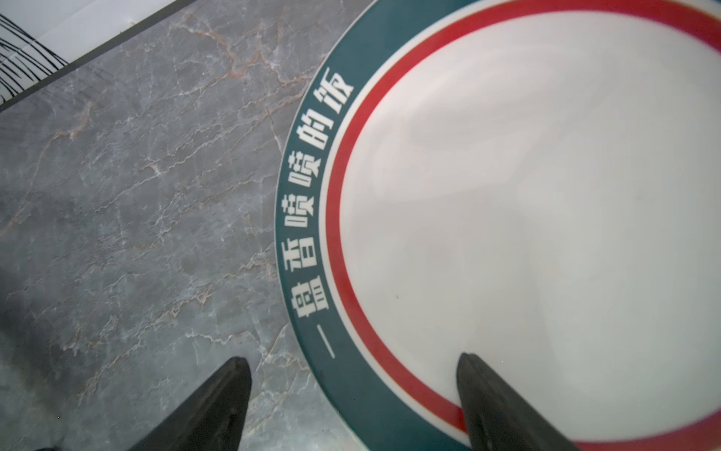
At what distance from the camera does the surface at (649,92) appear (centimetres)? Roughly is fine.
about 9 centimetres
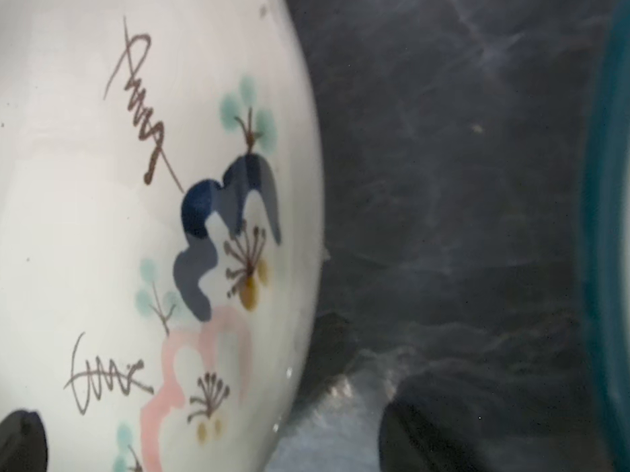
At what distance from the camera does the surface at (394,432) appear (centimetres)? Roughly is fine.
about 10 centimetres
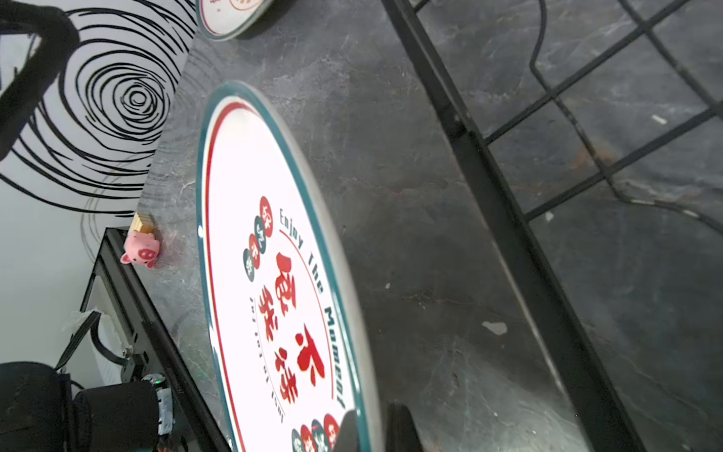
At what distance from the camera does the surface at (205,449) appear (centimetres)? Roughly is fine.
about 27 centimetres
